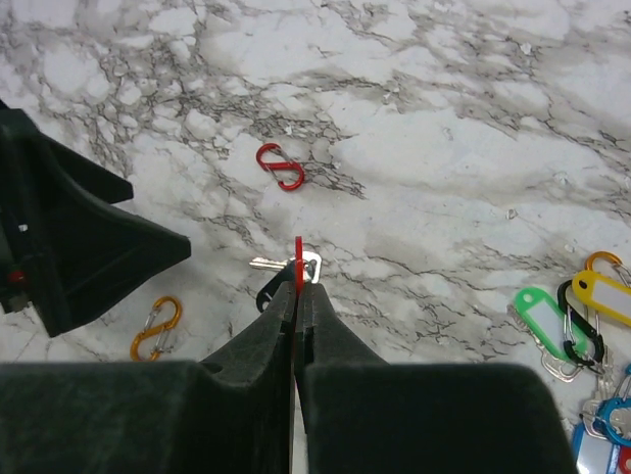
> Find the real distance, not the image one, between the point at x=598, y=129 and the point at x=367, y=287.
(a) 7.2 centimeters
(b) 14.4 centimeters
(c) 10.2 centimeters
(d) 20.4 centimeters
(d)
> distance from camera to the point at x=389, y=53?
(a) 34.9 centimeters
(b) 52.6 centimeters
(a)
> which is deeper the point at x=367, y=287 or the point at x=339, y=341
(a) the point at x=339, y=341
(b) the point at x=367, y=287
(b)
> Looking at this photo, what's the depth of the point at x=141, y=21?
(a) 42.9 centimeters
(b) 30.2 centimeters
(a)
